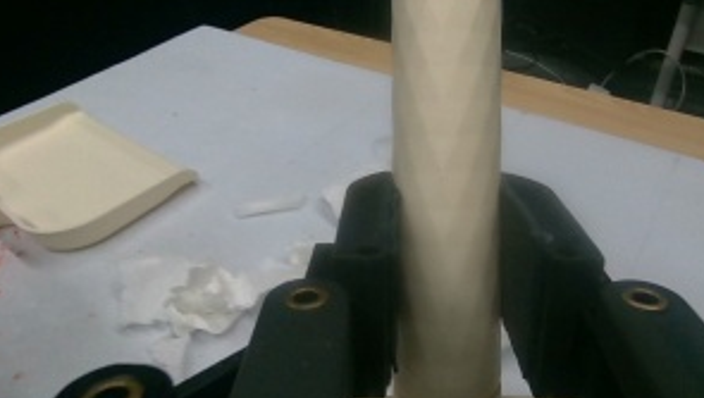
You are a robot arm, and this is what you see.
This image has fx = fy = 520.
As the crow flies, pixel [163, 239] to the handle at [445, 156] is 284 millimetres.
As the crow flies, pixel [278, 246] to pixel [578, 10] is 1653 millimetres.
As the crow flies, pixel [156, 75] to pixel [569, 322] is 519 millimetres.
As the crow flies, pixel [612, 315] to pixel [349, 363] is 36 millimetres.
